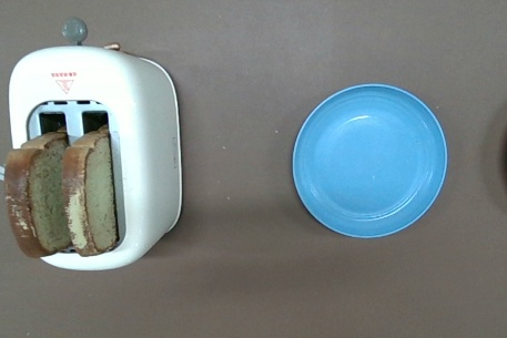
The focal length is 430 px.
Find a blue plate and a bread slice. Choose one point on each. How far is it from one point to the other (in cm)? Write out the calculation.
Blue plate: at (371, 145), depth ≈ 56.0 cm
Bread slice: at (33, 165), depth ≈ 35.5 cm
Offset in the image plane ≈ 33.0 cm
Depth offset = 56.0 − 35.5 = 20.5 cm
Distance = √(offset in the image plane² + depth offset²) = √(33.0² + 20.5²) = 38.8 cm
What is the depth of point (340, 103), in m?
0.543
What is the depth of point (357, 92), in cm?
53.8
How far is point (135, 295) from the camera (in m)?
0.612
